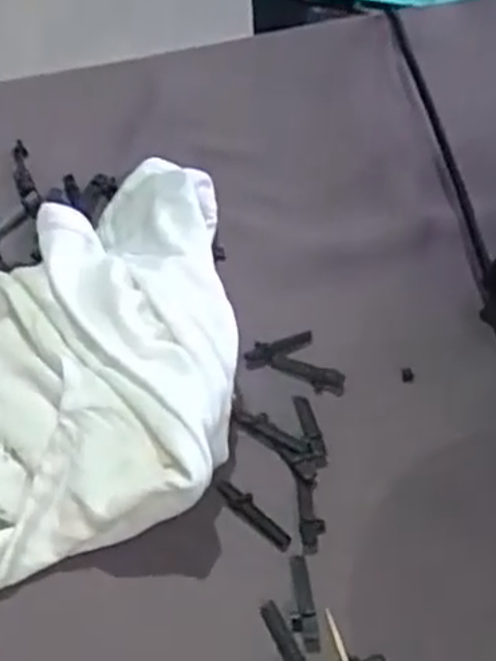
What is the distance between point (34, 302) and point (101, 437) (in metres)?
0.072

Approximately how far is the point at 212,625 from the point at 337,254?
0.207 metres

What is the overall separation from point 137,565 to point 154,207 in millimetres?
168

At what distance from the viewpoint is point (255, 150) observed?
499mm

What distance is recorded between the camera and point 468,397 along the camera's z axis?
0.370 m

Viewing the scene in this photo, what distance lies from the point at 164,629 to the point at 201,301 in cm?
13.2

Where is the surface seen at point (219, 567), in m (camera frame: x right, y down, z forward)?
(-0.011, 0.093, 0.331)

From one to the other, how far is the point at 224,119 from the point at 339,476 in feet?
0.795

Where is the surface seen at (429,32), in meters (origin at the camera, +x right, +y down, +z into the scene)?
(0.113, -0.184, 0.550)

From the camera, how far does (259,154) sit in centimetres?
49.8

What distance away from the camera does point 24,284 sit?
1.219 feet

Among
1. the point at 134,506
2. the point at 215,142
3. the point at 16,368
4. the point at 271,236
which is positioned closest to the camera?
the point at 134,506

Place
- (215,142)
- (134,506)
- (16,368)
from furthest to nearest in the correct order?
(215,142), (16,368), (134,506)

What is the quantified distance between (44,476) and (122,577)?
4.9 cm

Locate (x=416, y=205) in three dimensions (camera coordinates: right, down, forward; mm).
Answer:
(87, -64, 449)

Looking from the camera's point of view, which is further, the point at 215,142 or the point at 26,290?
the point at 215,142

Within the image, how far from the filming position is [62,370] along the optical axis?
1.114 ft

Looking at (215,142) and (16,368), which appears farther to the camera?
(215,142)

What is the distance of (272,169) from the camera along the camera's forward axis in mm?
485

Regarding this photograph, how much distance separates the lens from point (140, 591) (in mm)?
327

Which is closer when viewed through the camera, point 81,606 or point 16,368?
point 81,606

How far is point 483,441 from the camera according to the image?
357mm

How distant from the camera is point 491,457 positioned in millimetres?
354
